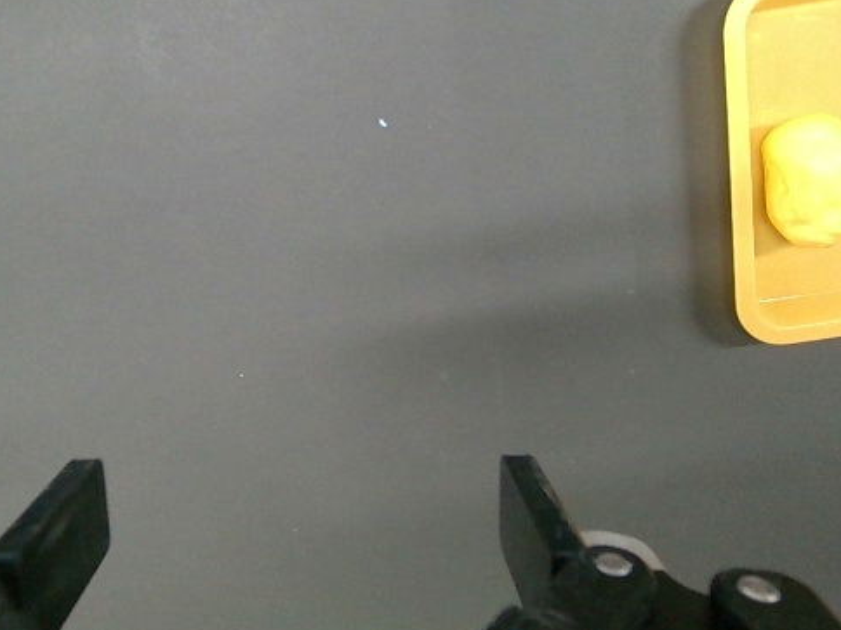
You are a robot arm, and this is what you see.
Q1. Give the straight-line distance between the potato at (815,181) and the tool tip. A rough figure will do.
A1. roughly 44 cm

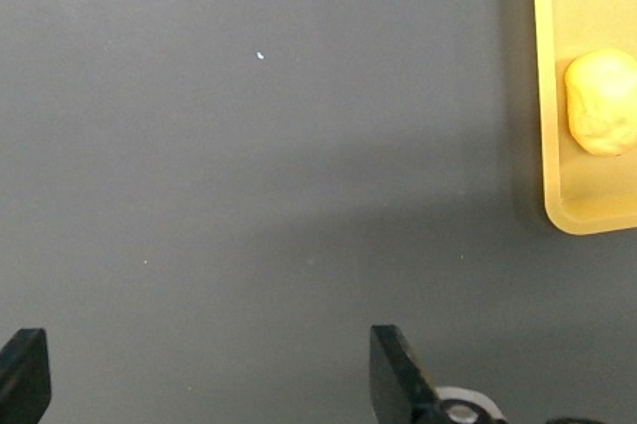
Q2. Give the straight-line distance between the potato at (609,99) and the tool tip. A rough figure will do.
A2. roughly 43 cm

